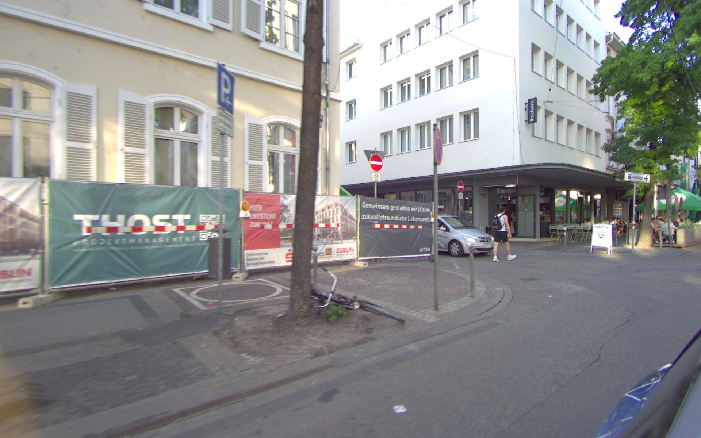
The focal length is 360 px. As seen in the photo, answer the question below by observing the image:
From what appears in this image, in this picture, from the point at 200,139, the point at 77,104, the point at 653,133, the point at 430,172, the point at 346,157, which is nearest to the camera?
the point at 77,104

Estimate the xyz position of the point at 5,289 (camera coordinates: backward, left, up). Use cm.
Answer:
(-599, 562, -119)

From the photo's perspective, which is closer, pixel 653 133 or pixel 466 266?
pixel 466 266

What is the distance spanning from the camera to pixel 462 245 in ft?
44.3

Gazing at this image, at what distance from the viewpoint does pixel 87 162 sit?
6.98 m

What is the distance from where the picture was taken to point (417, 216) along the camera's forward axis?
477 inches

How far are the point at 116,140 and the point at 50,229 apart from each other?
2.10 m

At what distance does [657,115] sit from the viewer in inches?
663

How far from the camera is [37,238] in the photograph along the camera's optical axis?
6005 mm

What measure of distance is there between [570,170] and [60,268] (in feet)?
66.8

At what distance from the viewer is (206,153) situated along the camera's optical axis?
27.7ft

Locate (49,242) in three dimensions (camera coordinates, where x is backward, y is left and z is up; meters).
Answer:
(-6.10, 4.98, -0.46)

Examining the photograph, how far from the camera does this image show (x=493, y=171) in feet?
61.3

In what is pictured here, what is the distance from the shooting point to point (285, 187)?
12.8 m

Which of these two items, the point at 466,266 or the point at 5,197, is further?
the point at 466,266

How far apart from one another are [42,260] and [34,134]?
234cm

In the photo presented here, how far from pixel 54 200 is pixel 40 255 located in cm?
115

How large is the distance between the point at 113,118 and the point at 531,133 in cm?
1837

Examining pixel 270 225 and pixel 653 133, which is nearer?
pixel 270 225

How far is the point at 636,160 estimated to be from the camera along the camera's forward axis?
55.1ft

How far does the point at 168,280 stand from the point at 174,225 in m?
1.23

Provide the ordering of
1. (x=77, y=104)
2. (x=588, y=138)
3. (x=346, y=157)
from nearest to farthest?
1. (x=77, y=104)
2. (x=588, y=138)
3. (x=346, y=157)

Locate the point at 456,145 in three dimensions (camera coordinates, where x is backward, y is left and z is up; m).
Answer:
(-20.95, -6.42, 3.89)
